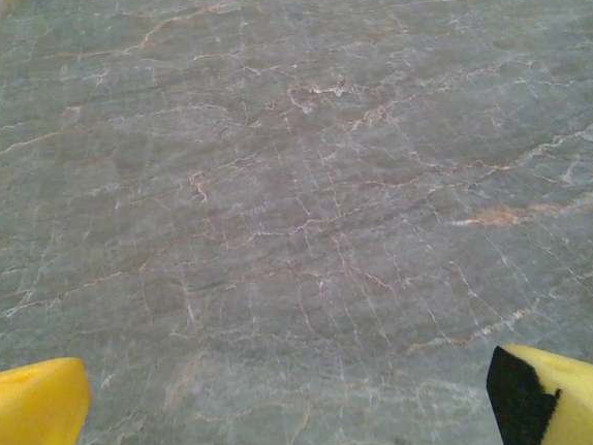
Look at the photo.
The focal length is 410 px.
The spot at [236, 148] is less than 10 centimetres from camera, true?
No
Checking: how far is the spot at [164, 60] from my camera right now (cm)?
It's roughly 29.2 centimetres from the lens.
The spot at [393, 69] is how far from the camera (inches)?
10.7 inches from the camera.
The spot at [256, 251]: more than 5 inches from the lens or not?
Yes
